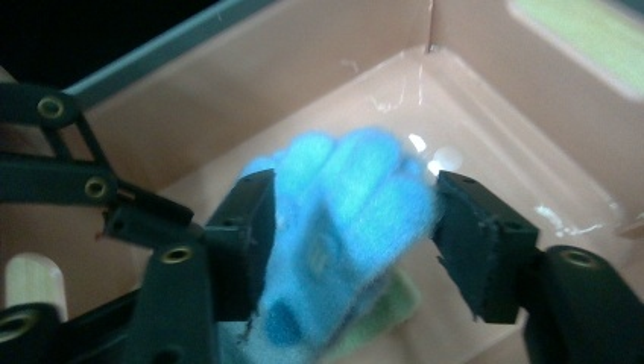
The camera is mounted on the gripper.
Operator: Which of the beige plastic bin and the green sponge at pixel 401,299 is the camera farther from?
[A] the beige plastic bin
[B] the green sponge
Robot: [A]
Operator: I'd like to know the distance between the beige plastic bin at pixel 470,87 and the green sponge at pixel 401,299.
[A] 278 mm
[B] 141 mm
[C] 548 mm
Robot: [B]
